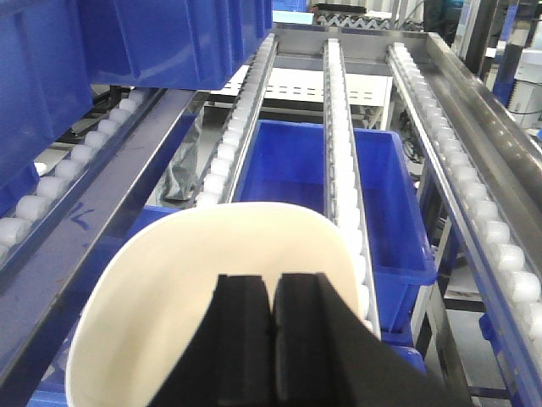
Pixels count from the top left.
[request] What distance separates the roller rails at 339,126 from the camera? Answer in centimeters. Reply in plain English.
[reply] From the lens, the roller rails at 339,126 is about 57.7 centimeters away.
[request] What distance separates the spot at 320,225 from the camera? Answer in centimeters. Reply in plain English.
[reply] From the lens, the spot at 320,225 is about 22.6 centimeters away.
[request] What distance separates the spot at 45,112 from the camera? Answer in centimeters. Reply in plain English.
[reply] From the lens, the spot at 45,112 is about 46.4 centimeters away.
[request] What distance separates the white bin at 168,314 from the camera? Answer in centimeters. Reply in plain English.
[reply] From the lens, the white bin at 168,314 is about 22.8 centimeters away.
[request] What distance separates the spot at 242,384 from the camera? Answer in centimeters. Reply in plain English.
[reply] From the lens, the spot at 242,384 is about 7.2 centimeters away.
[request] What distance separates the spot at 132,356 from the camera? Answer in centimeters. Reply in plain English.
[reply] From the lens, the spot at 132,356 is about 20.5 centimeters away.
